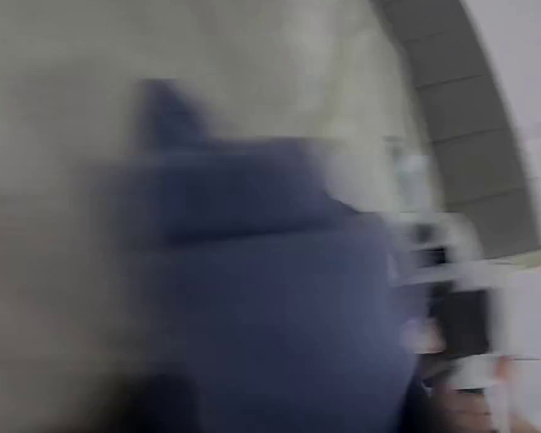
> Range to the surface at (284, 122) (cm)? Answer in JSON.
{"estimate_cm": 17.6}
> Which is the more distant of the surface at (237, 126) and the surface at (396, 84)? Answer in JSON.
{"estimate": "surface at (396, 84)"}
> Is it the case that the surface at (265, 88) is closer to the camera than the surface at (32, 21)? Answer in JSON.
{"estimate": false}
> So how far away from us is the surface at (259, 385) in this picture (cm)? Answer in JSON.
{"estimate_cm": 7.4}
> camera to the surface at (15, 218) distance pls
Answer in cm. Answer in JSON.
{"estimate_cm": 6.7}
